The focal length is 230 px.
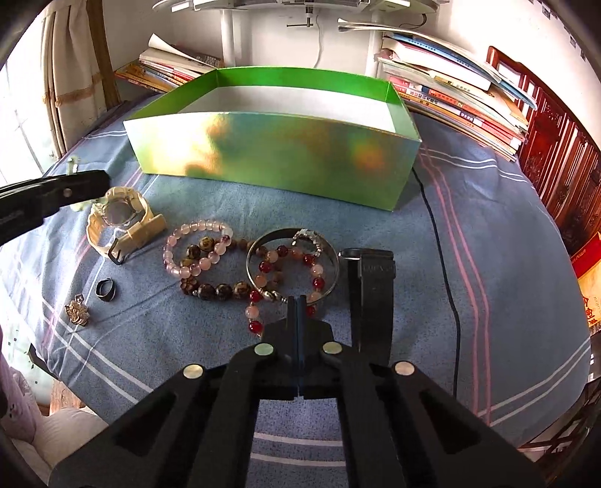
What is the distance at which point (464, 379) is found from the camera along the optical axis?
10.5 centimetres

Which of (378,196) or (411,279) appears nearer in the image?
(411,279)

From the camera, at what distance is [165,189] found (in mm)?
206

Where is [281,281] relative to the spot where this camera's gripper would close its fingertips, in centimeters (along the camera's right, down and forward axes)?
(-1.1, -1.2, 2.1)

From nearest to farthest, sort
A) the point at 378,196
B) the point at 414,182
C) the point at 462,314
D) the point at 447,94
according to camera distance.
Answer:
1. the point at 462,314
2. the point at 378,196
3. the point at 414,182
4. the point at 447,94

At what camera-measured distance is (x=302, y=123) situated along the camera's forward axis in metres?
0.145

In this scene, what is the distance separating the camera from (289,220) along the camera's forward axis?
185 millimetres

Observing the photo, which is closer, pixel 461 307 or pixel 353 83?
pixel 461 307

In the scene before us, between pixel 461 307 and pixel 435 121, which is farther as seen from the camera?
pixel 435 121

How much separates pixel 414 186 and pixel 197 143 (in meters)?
0.217

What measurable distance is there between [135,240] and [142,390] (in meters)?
0.115

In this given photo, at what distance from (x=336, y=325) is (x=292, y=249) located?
60 millimetres

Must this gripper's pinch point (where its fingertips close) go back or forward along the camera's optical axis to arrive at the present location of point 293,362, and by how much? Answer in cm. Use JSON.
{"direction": "back", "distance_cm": 5.7}

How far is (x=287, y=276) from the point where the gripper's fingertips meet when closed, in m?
0.030

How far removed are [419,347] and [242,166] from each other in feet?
0.643

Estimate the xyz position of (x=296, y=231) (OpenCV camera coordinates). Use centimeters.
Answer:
(0.0, -0.9, 16.3)

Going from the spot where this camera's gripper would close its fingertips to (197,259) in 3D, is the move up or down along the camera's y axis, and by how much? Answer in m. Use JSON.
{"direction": "up", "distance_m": 0.025}

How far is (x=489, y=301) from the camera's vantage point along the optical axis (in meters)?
0.139

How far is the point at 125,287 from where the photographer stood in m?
0.143

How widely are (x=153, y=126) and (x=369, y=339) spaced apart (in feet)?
0.793

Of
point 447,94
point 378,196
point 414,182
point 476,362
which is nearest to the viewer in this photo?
point 476,362

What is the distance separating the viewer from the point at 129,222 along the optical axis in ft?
0.573

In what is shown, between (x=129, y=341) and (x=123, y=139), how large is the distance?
0.362 metres

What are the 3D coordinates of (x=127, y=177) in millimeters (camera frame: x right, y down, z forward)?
(-213, -83, 225)

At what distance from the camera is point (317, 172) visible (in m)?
0.178

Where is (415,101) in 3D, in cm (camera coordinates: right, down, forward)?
(21.9, -26.3, 32.7)

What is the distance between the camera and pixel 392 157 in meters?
0.148
